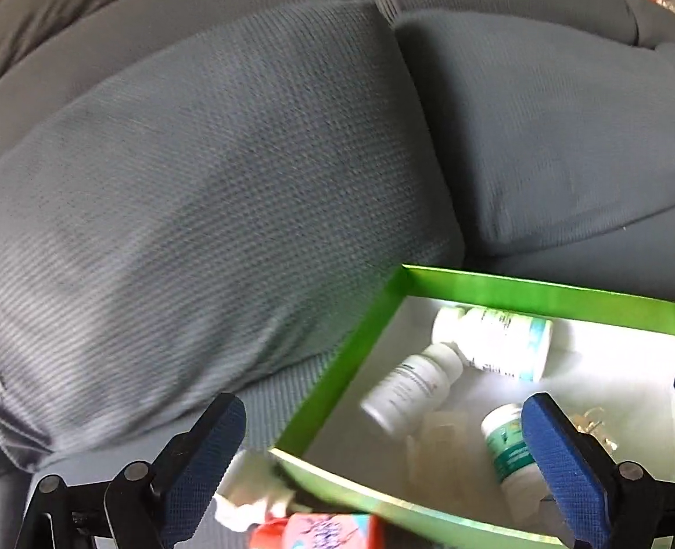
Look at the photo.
> Tell me how far it is between the spot at pixel x=657, y=230 and the spot at pixel x=171, y=84. (Unit: cm) No need to be exact.
My estimate is 62 centimeters.
> Tell me how far it is between the spot at pixel x=175, y=46 and the spot at pixel x=199, y=193. (Unit: cm) No need to be exact.
My estimate is 15 centimeters.
> Tell me how far it is between the spot at pixel x=447, y=263 and the spot at pixel x=527, y=327. (Unit: cm) No need to be exact.
My estimate is 12 centimeters.
> What's nearer the camera in this picture, the spot at pixel x=199, y=193 or the spot at pixel x=447, y=263?
The spot at pixel x=199, y=193 is the nearer one.
> Give me the depth of the spot at pixel x=527, y=327. (Unit: cm) No need to be exact.
Maybe 24 centimeters.
> In this picture, how far from the camera is the spot at pixel x=657, y=230 (cm)? No need to be exact.
Depth: 36 centimeters.
> Depth estimate for the spot at pixel x=295, y=85, please. (Unit: cm) No need to be exact.
I'd estimate 25 centimeters.
